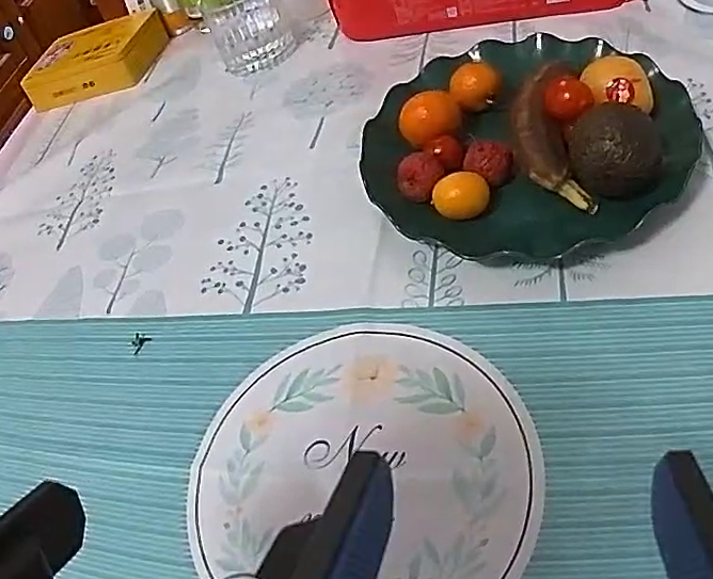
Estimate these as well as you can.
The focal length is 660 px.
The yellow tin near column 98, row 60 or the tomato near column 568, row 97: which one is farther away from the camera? My answer is the yellow tin.
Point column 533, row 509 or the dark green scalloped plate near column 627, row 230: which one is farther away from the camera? My answer is the dark green scalloped plate near column 627, row 230.
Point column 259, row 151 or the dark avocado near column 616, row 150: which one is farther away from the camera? My answer is point column 259, row 151.
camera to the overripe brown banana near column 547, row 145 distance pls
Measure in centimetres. 40.1 cm or so.
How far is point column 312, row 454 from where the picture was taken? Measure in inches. Looks like 14.1 in.
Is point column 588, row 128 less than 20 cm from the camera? nope
